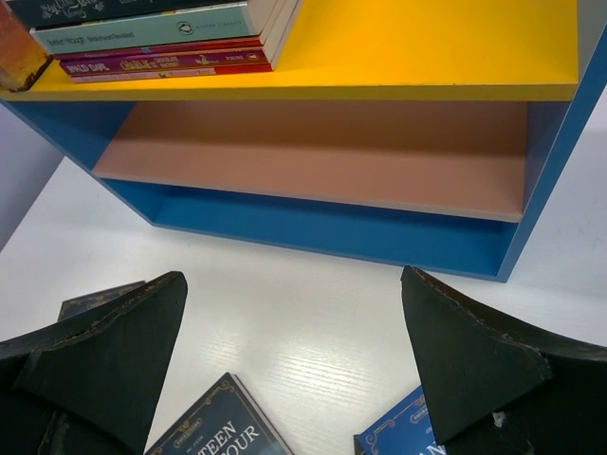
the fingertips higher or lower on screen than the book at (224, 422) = higher
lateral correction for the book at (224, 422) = 3.2 in to the left
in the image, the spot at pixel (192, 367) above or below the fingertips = below
